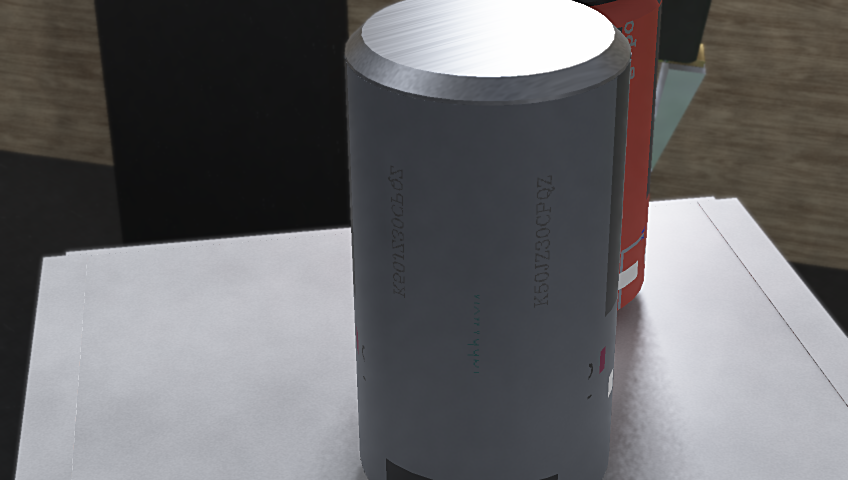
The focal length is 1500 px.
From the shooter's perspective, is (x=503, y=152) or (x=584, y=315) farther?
(x=584, y=315)

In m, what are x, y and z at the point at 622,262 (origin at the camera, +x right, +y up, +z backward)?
(0.060, -0.007, -0.453)

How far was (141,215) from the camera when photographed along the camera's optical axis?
3004mm

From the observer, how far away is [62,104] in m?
3.58

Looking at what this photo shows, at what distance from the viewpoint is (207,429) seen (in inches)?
16.41

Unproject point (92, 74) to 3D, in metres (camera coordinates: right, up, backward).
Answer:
(-0.777, 0.388, -3.516)

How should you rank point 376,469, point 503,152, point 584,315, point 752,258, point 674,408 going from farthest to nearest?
point 752,258
point 674,408
point 376,469
point 584,315
point 503,152

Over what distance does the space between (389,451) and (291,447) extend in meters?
0.05

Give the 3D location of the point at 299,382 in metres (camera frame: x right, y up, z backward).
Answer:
(-0.036, -0.042, -0.437)

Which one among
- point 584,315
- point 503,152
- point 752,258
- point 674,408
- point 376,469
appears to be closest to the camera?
point 503,152

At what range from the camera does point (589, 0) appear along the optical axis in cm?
40.9

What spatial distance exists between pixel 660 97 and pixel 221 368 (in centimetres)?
65.6

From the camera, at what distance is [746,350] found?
0.45 m

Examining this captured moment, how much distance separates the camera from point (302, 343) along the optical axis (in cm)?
45.6

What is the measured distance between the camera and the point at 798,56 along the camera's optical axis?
2.95 meters

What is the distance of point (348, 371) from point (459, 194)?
0.13 meters

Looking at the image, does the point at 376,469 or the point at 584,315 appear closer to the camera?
the point at 584,315

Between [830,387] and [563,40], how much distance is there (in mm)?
154

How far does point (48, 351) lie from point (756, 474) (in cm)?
21.1

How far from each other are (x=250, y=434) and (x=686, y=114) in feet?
9.01

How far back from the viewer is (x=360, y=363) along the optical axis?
1.231ft

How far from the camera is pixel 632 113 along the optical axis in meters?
0.43
